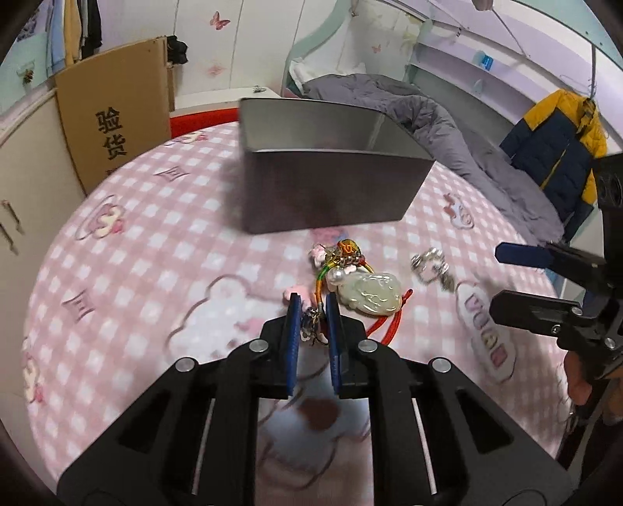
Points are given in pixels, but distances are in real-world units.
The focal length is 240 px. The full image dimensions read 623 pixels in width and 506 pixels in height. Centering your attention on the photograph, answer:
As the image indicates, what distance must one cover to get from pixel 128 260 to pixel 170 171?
0.331ft

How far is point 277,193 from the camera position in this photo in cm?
14.4

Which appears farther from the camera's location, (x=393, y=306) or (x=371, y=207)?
(x=371, y=207)

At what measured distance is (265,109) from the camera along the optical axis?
0.591ft

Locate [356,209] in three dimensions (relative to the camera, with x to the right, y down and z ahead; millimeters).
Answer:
(32, -23, 179)

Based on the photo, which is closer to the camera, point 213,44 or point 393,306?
point 393,306

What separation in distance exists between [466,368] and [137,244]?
0.817 feet

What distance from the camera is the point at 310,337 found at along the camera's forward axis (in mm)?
125

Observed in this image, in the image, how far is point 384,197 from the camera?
0.177 meters

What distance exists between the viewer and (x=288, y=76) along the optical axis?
1.336m

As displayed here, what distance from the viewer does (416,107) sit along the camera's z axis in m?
0.951

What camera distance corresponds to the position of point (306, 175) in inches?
5.50

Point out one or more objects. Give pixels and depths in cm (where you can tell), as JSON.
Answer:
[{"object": "grey duvet", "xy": [428, 117], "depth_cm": 90.6}, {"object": "pale jade pendant", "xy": [370, 294], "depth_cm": 14.3}, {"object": "cardboard box", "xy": [113, 117]}, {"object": "grey metal box", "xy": [327, 171], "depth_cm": 14.1}, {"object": "multicoloured charm bracelet", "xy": [339, 261]}]

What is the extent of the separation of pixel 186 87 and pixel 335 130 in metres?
1.492

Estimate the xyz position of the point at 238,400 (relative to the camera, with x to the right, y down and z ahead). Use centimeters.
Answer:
(-2.0, 4.3, 5.2)

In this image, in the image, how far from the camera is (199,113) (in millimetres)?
1038

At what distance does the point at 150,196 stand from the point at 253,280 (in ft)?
0.398
